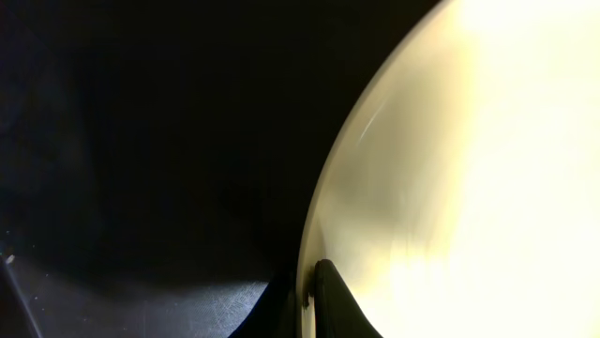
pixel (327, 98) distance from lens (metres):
0.086
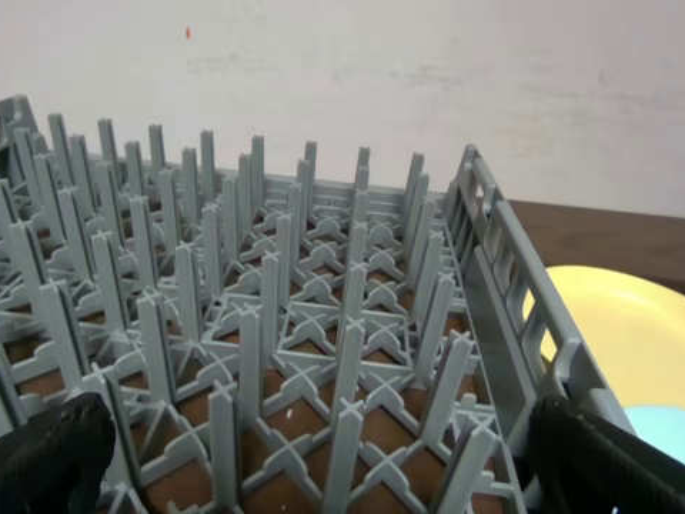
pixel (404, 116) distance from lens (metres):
0.574
